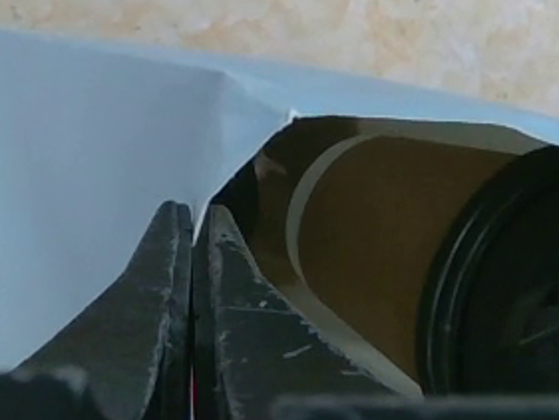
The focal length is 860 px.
How far away does the spot at (394,208) sit from the point where this was shot? Roughly is fine. 250 millimetres
I want to know how far the spot at (400,365) is from the camera. Roughly is fine. 246 millimetres
Which object has the greater depth, the spot at (386,253) or the spot at (255,26)? the spot at (255,26)
With the spot at (283,359) as zero, what's the depth of the spot at (452,215)? Roughly is fine. 146 millimetres
Distance, the spot at (394,208) to the spot at (154,20)? Roughly is fine. 270 millimetres
what's the real distance the spot at (283,359) to the spot at (255,26)
Roughly is fine. 436 millimetres
the depth at the spot at (154,20)? Roughly is fine. 476 millimetres
